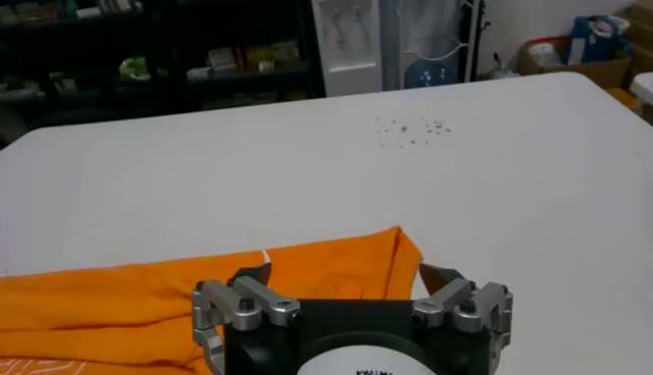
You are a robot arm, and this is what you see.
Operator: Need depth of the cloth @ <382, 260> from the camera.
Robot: 356 mm
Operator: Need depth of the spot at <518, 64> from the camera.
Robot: 1935 mm
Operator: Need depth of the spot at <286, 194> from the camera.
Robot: 470 mm
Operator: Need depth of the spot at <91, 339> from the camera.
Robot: 333 mm
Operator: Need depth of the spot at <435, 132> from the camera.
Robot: 532 mm
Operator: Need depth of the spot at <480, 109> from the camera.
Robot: 565 mm
